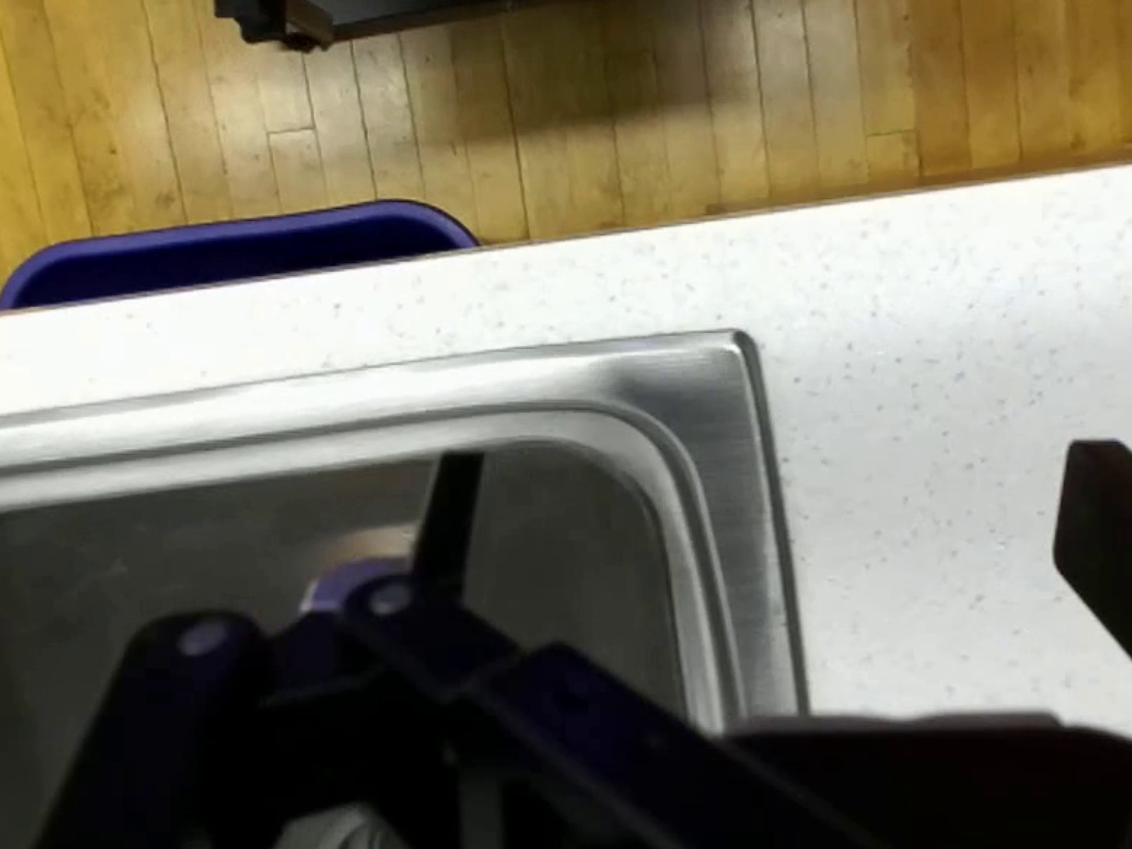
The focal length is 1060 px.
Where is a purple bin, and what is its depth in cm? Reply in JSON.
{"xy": [246, 255], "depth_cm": 79.9}
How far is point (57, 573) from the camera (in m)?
0.579
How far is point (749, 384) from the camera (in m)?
0.417
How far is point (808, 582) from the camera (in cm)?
43.5
